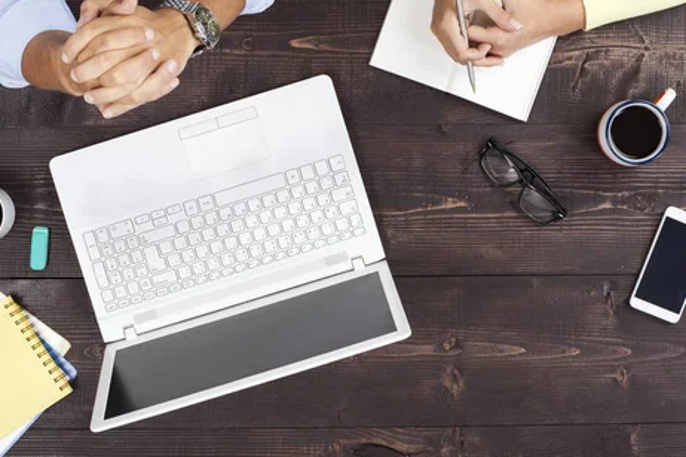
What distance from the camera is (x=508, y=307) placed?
1.07 meters

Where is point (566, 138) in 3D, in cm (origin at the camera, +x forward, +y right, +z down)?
(106, 36, -15)

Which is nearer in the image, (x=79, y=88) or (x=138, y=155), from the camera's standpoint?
(x=79, y=88)

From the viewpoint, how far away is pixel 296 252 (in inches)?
40.5

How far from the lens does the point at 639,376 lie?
41.8 inches

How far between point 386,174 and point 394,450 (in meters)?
0.46

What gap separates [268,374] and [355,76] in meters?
0.49

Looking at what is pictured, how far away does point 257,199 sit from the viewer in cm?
103

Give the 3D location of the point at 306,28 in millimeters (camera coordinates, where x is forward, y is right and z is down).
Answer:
(1065, -59, -324)

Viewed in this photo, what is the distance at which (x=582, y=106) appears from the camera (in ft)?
3.45

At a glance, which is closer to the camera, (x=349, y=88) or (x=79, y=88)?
(x=79, y=88)

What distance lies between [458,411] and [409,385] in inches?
3.6

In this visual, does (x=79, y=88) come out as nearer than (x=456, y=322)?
Yes

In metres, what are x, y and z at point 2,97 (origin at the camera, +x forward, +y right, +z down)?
(1.07, -0.55, -0.21)

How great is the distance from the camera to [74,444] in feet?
3.55

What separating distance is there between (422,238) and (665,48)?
502mm

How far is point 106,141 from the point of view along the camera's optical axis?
105cm

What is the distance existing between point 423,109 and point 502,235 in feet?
0.80

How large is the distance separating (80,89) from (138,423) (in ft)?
1.80

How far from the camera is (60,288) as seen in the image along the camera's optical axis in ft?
3.54

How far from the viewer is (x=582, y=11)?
3.30 feet
